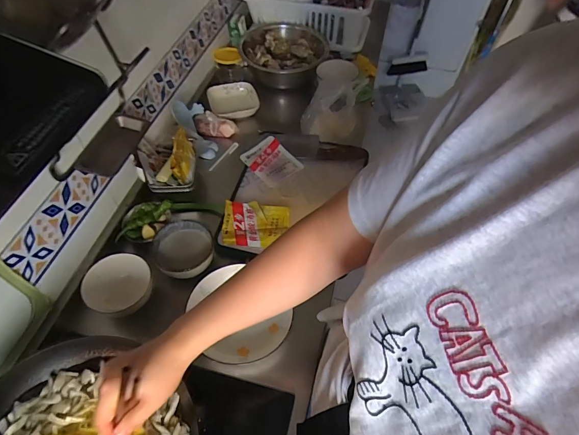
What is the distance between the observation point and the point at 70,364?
510mm

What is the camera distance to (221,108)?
116.3 cm

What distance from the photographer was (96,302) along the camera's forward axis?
0.669 metres

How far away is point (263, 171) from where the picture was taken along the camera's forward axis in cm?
91.0

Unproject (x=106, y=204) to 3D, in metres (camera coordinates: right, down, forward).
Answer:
(-0.395, -0.026, 0.758)

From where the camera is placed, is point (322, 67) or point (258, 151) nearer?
point (258, 151)

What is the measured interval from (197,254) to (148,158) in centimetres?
27.1

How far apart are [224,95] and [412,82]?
179.2cm

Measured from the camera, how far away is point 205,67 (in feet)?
3.582

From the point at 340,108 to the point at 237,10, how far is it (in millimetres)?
587

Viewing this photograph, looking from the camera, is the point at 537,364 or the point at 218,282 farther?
the point at 218,282

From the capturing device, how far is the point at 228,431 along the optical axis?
0.852 meters

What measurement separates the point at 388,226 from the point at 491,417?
6.27 inches

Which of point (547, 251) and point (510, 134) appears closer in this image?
point (547, 251)

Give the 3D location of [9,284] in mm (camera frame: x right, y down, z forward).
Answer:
(-442, 108, 543)

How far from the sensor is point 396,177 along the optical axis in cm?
29.9

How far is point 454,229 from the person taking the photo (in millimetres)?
230

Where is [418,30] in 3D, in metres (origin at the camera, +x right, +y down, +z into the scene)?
(0.746, -1.075, 2.191)

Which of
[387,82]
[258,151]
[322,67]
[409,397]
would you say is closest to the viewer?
[409,397]

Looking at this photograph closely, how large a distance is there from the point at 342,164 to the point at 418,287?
711 mm

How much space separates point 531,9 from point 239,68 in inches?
81.33

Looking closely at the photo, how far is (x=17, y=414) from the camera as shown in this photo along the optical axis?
0.468 m

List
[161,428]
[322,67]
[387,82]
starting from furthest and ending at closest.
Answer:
1. [387,82]
2. [322,67]
3. [161,428]
